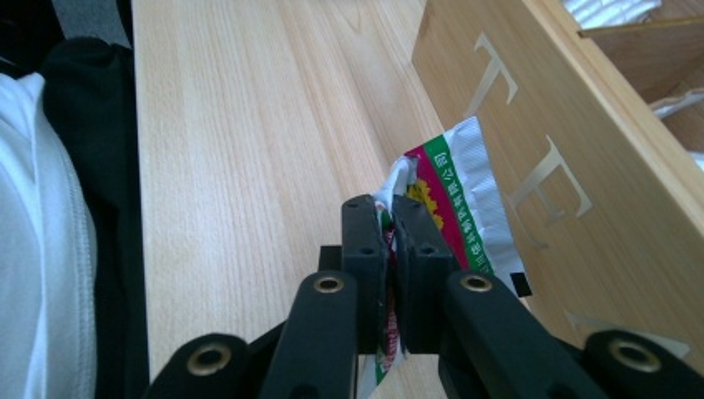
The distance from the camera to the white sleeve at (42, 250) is 14.8 cm.
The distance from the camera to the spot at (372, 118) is 18.4 cm.
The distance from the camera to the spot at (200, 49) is 20.0 cm.
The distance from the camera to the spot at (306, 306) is 6.1 cm.
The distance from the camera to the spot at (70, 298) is 14.7 cm.
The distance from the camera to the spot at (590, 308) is 11.5 cm.
